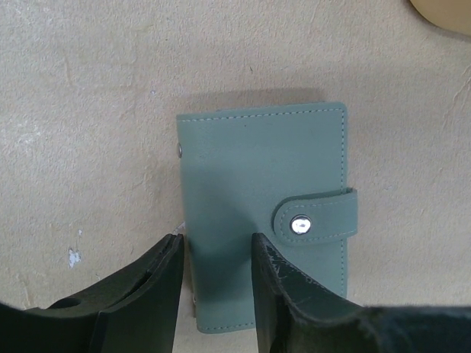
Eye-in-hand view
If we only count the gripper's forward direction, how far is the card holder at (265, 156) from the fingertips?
24 millimeters

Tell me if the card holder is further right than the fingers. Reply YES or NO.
YES

